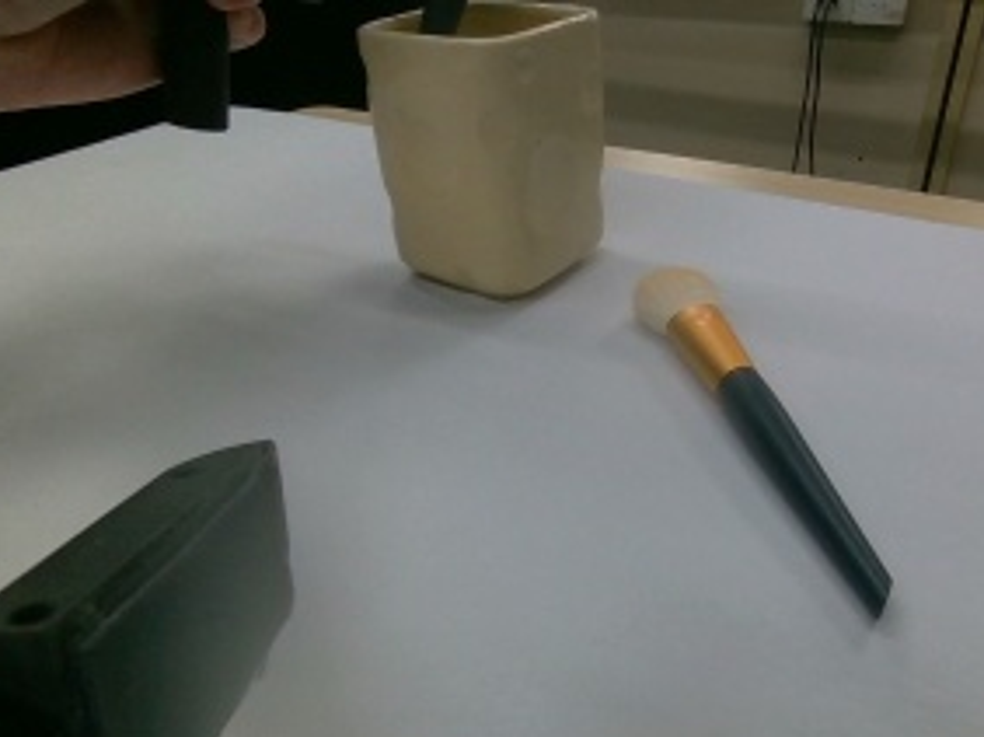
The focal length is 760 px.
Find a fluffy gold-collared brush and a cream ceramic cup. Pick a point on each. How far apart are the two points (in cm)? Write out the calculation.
Fluffy gold-collared brush: pixel (678, 298), depth ≈ 30.1 cm
Cream ceramic cup: pixel (483, 96), depth ≈ 28.1 cm
Difference in the image plane ≈ 10.4 cm
Depth difference = 30.1 - 28.1 = 2.0 cm
Straight-line distance = √(difference in the image plane² + depth difference²) = √(10.4² + 2.0²) = 10.6 cm
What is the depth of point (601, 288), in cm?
34.8
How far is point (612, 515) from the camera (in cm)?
22.9
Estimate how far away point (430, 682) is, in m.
0.18
